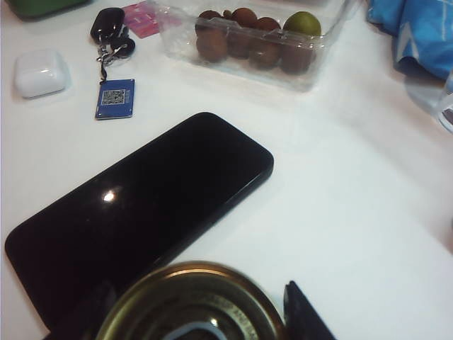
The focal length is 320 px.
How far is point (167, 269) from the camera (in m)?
0.10
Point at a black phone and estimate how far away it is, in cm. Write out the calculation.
Position in the image: (124, 223)
Endpoints: (25, 287), (254, 140)
Size in pixels = sqrt((254 - 25)**2 + (287 - 140)**2) = 272 px
Real size ~ 16.2 cm
Distance from the camera = focal length * real size / size in pixels = 320 * 16.2 / 272 = 19.1 cm
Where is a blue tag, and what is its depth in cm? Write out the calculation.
Position in the image: (115, 102)
Endpoints: (98, 99), (132, 99)
Size in pixels = 132 - 98 = 34 px
Real size ~ 2.9 cm
Distance from the camera = focal length * real size / size in pixels = 320 * 2.9 / 34 = 27.3 cm
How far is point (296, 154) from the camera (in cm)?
23.8
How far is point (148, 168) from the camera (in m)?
0.22
